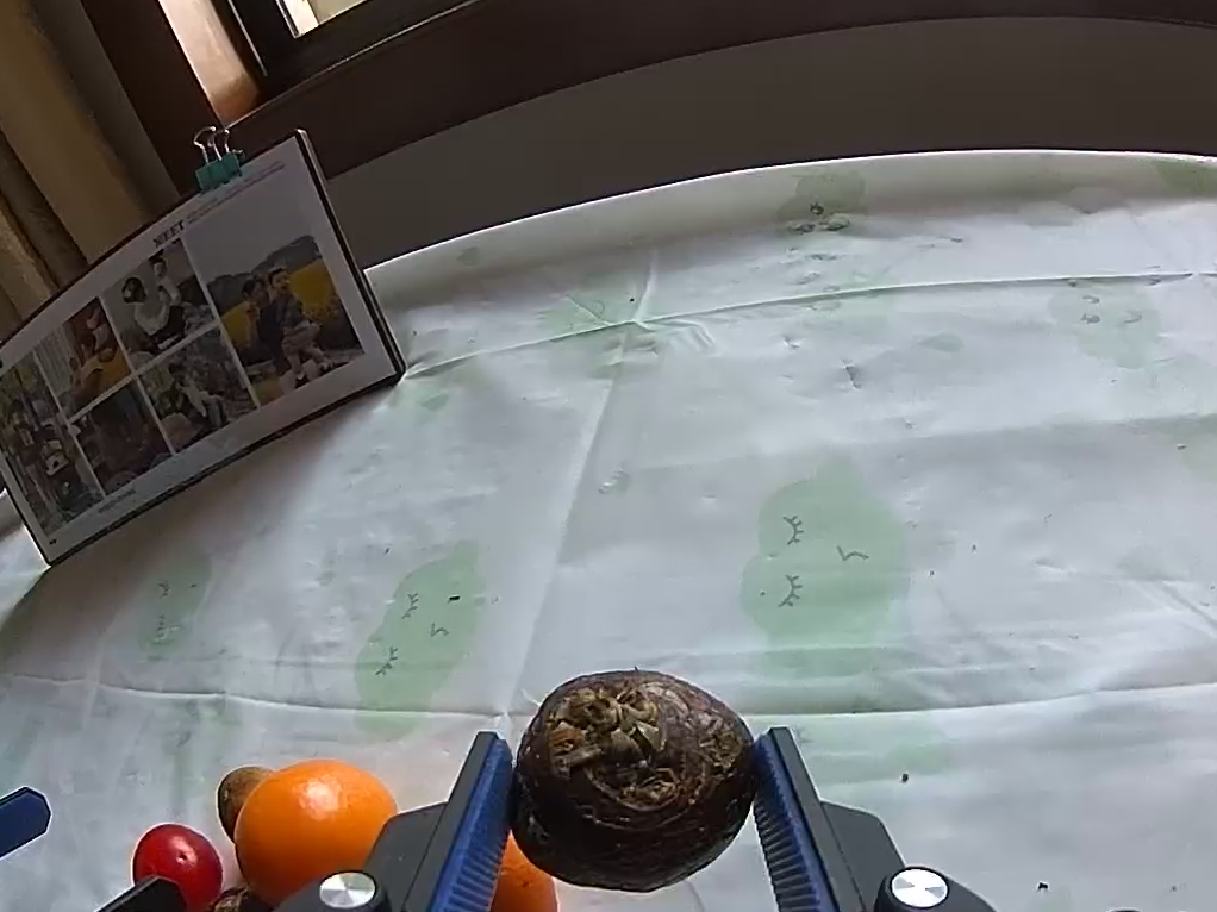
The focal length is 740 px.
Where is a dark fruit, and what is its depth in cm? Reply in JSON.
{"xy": [629, 768], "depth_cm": 10.7}
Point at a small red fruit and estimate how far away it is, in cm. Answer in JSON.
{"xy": [179, 855], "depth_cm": 16.2}
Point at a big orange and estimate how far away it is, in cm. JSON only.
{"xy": [312, 822], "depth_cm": 14.6}
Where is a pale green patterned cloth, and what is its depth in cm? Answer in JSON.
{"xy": [1131, 522], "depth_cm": 16.6}
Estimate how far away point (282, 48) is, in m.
0.64
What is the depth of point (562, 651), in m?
0.20
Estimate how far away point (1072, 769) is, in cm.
13.2
